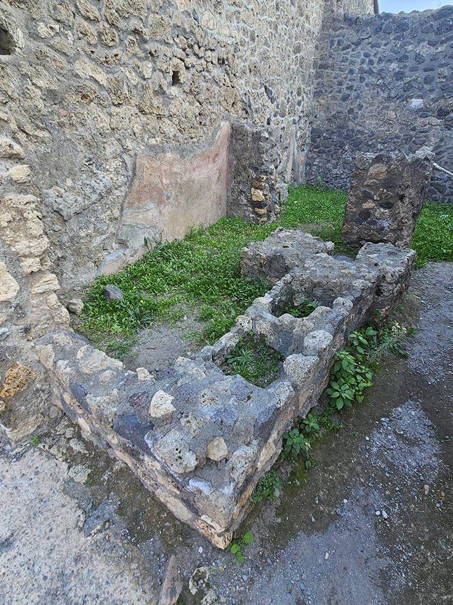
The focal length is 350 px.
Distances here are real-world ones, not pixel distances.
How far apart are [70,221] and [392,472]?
3.73 meters

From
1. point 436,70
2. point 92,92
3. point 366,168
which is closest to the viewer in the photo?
point 92,92

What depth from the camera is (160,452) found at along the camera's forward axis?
1.96 metres

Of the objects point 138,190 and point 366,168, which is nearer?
point 138,190

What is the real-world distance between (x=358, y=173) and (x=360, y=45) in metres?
5.23

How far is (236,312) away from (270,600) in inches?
96.9

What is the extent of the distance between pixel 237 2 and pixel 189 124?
91.8 inches

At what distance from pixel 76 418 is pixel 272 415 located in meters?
1.57

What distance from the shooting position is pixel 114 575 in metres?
1.98

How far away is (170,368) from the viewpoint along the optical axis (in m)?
2.76

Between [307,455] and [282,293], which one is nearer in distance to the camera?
[307,455]

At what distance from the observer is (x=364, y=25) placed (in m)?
8.04

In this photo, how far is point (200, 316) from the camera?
378 centimetres

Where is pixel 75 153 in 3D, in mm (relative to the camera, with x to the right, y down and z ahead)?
(-1526, -1508, 3516)

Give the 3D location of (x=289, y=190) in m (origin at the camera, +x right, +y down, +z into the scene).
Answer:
(1.59, -2.80, 8.70)

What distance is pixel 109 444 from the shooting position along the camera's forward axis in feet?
7.96

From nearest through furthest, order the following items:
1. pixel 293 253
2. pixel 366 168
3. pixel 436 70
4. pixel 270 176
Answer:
pixel 293 253
pixel 366 168
pixel 270 176
pixel 436 70

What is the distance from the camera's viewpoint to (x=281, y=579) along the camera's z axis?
6.49 feet

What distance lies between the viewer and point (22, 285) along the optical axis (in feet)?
8.47

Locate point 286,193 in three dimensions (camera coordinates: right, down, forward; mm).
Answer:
(1303, -2346, 7484)

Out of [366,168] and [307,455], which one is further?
[366,168]

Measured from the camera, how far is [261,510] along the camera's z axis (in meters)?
2.26

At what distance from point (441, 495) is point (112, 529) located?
221 centimetres
